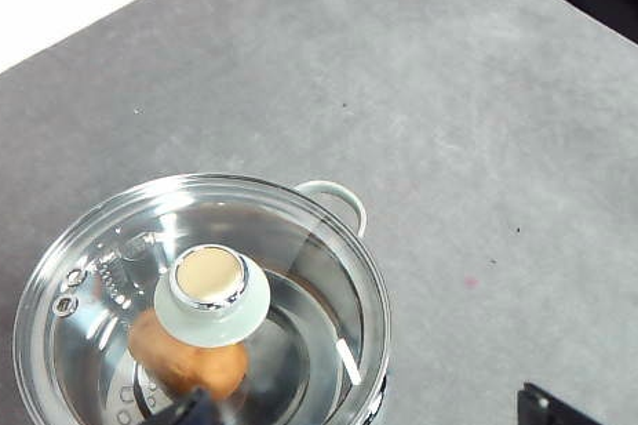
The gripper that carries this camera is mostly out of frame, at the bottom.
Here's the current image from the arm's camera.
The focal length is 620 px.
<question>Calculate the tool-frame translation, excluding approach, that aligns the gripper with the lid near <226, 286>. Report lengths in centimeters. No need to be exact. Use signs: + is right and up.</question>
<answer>(-8, -6)</answer>
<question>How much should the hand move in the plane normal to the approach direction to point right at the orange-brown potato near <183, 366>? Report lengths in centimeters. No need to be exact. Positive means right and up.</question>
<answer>(-12, -14)</answer>
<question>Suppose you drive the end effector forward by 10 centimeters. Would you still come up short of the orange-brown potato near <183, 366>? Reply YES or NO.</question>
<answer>YES.</answer>
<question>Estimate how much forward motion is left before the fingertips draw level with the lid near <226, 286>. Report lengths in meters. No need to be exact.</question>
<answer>0.23</answer>
